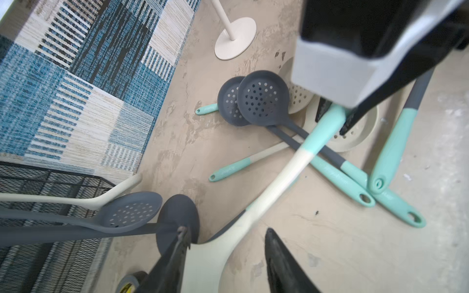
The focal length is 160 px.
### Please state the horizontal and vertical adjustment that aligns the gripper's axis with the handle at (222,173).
Go 0.4 in to the left and 5.2 in down.

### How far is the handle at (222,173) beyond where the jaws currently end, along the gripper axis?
That'd be 9.0 in.

